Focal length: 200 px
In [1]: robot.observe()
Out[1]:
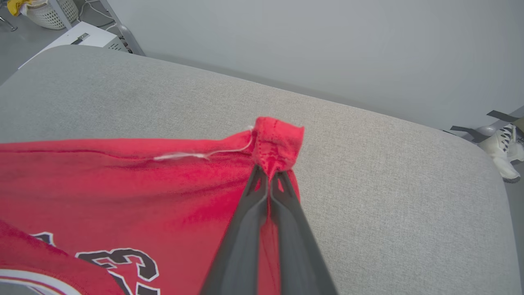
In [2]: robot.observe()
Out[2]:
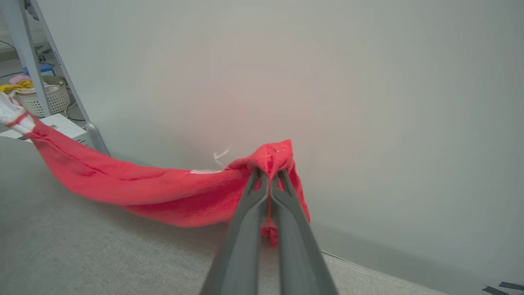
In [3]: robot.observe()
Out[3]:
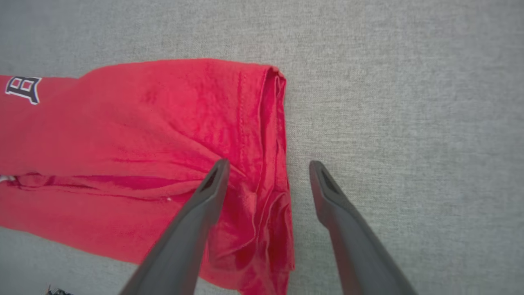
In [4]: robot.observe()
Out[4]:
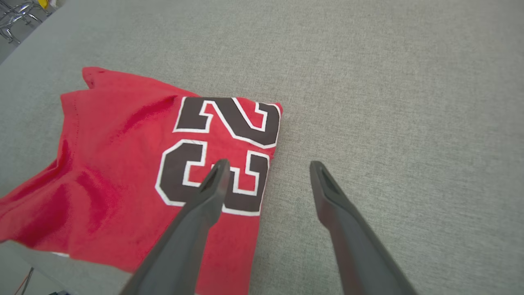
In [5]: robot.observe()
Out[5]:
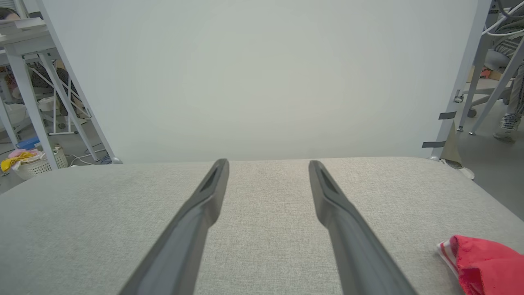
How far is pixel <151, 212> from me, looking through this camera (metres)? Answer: 0.333 m
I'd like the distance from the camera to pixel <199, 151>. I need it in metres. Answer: 0.744 m
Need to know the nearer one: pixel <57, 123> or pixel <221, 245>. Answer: Pixel <221, 245>
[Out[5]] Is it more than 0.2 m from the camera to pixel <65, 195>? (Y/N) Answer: Y
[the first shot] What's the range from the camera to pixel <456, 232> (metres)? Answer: 0.278 m
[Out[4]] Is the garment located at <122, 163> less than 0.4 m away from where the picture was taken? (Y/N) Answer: Y
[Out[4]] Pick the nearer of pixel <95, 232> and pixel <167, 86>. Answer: Pixel <95, 232>
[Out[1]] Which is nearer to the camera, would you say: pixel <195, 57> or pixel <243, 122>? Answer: Pixel <243, 122>
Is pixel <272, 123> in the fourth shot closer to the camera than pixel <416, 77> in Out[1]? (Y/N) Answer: Y
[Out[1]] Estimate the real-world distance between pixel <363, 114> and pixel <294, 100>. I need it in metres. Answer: 0.134 m
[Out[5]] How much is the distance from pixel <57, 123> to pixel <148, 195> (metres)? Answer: 2.573 m
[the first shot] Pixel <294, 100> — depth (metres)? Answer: 0.392 m
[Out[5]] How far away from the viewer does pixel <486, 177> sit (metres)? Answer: 0.954 m
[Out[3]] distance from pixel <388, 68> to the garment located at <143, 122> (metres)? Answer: 0.156 m
